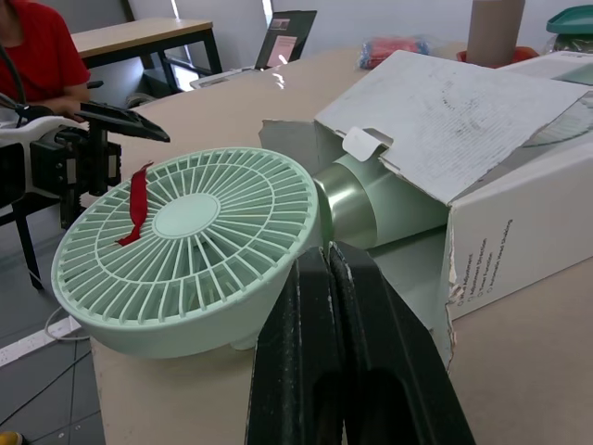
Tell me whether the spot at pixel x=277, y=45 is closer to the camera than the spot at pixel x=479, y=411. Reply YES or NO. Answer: NO
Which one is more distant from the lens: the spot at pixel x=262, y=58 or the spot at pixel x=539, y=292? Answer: The spot at pixel x=262, y=58
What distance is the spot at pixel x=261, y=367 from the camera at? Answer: 6.1cm
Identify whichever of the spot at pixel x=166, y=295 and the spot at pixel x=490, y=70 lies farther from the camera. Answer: The spot at pixel x=490, y=70
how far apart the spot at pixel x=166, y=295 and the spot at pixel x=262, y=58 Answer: 120.0cm
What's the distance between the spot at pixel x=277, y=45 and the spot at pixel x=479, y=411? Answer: 119.9cm
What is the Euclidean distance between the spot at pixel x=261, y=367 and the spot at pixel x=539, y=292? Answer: 21.1cm
